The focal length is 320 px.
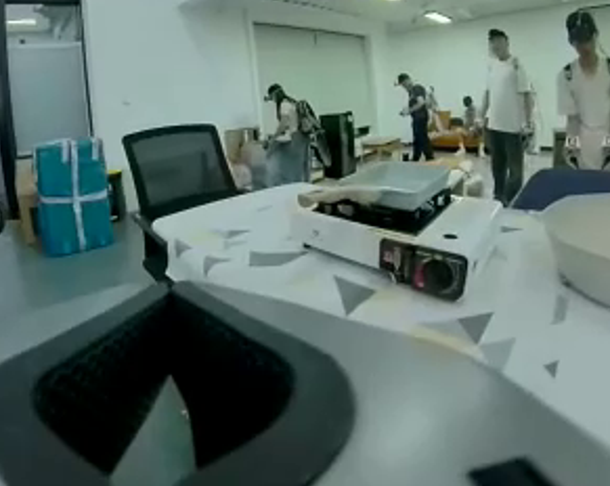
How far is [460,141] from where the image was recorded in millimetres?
5942

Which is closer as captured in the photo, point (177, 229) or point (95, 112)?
point (177, 229)

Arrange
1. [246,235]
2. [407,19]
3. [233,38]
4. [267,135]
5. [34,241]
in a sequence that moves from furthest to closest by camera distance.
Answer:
[407,19], [267,135], [233,38], [34,241], [246,235]

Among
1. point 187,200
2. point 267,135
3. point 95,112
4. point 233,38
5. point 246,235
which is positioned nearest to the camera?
point 246,235

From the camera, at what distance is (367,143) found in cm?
589.0

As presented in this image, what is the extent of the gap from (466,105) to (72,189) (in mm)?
6114

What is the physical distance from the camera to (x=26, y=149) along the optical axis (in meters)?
2.254

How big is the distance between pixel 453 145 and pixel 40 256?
258.37 inches

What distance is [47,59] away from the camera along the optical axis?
207.5 centimetres

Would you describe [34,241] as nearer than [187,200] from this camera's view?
No

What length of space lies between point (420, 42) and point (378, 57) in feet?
2.855

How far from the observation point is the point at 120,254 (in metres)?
2.143

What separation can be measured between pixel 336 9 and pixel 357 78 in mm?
1401

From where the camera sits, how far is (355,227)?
578 mm

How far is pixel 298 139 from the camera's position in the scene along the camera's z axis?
377.1 centimetres

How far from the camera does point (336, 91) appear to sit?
5348 millimetres

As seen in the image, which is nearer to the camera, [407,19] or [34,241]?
[34,241]

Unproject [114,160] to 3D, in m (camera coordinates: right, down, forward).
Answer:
(-1.980, -0.794, 2.863)

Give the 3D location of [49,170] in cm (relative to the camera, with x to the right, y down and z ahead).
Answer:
(-172.2, -39.4, 166.6)

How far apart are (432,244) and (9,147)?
3488 mm

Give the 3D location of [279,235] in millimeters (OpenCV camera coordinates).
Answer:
(-56, -16, 751)

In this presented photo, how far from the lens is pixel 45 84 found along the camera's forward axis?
2161mm

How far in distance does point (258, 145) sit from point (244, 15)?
5.965 ft
